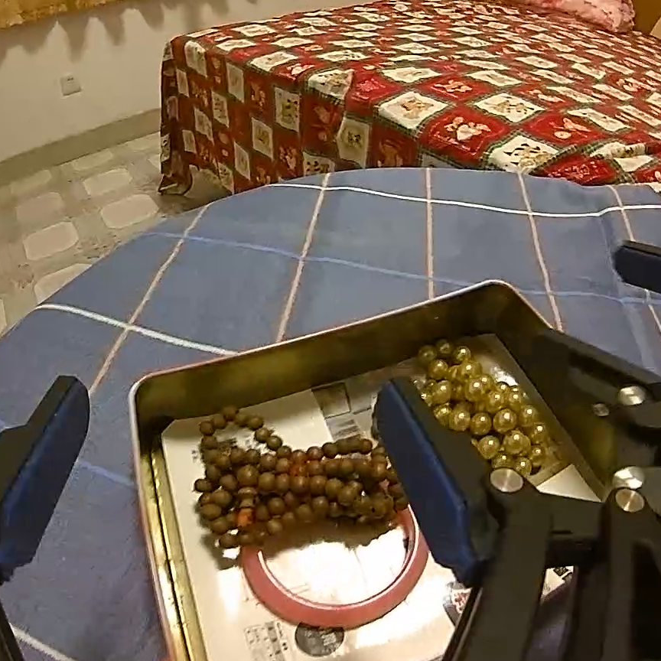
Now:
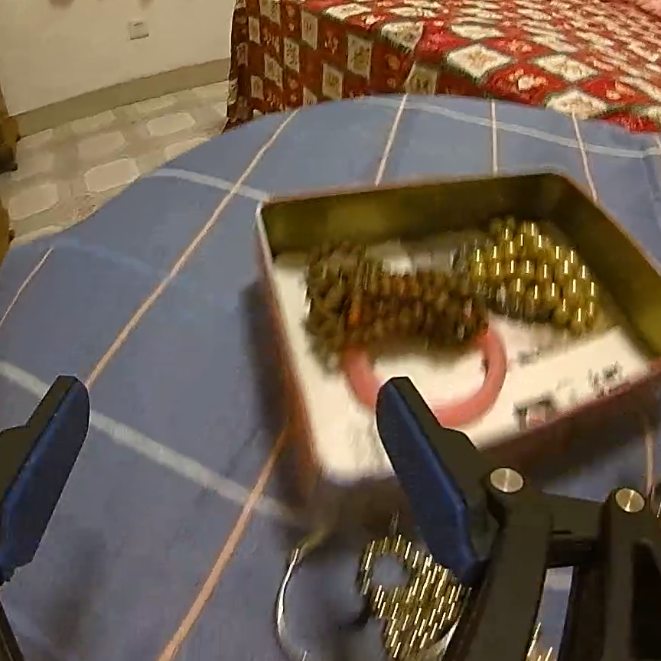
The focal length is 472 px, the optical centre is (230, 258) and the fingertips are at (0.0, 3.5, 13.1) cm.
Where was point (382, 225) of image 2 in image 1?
[293, 366]
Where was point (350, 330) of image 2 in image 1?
[240, 531]
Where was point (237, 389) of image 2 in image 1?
[128, 582]
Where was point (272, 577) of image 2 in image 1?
out of view
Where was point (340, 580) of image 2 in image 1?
out of view
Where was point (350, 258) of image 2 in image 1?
[243, 436]
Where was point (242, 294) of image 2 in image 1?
[130, 475]
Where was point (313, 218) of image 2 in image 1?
[203, 383]
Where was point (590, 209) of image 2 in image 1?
[538, 324]
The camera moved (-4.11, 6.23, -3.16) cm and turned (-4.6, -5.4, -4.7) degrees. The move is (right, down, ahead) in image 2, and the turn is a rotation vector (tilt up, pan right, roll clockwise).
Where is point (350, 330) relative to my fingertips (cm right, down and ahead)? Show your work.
In image 1: (240, 531)
Lens distortion: too large to triangulate
Depth ~ 20.4 cm
Right of the camera = (x - centre x) * depth / focal length = (350 - 230) * 20.4 / 472 = 5.2 cm
Down from the camera = (y - centre y) * depth / focal length = (330 - 258) * 20.4 / 472 = 3.1 cm
Offset = (right, down, depth) - fingertips = (5.2, 3.1, 20.4) - (0.0, 3.5, 13.1) = (5.2, -0.4, 7.3) cm
Between the fingers? no
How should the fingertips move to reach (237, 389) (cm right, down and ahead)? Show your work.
In image 1: (128, 582)
Lens distortion: too large to triangulate
Depth ~ 20.6 cm
Right of the camera ~ 0.3 cm
Down from the camera ~ 5.9 cm
Offset = (right, down, depth) - fingertips = (0.3, 5.9, 20.6) - (0.0, 3.5, 13.1) = (0.3, 2.4, 7.5) cm
Between the fingers? no
